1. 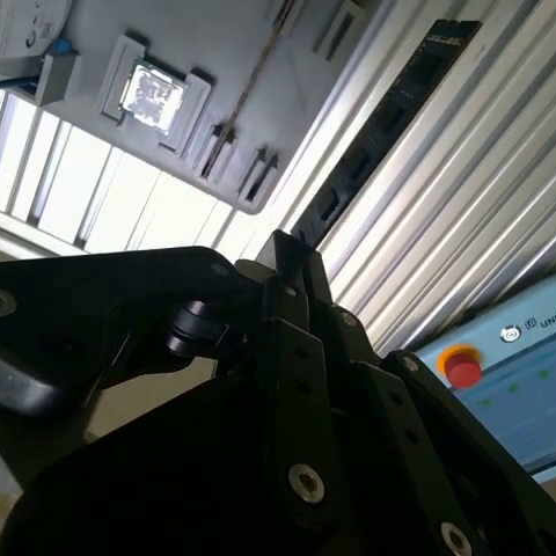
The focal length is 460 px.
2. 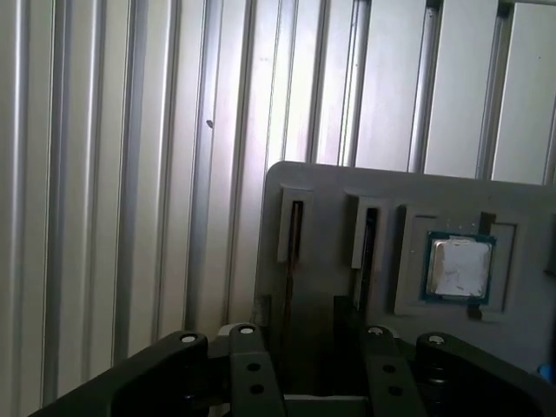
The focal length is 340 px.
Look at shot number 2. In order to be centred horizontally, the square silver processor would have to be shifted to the left.
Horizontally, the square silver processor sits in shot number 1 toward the left.
